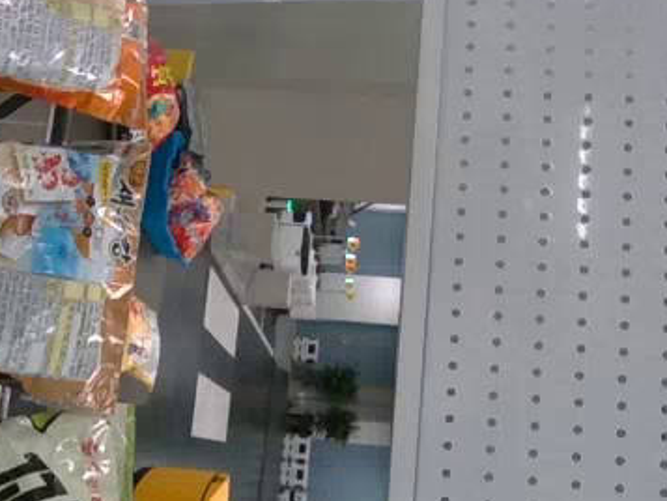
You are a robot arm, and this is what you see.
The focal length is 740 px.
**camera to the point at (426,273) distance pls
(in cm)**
around 46.2 centimetres

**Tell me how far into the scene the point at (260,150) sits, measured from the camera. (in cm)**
around 220.0 centimetres

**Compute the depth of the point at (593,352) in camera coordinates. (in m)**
around 0.443 metres

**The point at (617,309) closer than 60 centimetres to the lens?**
yes

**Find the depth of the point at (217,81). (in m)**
around 1.869 metres

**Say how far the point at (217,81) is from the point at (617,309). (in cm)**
around 156.1 centimetres

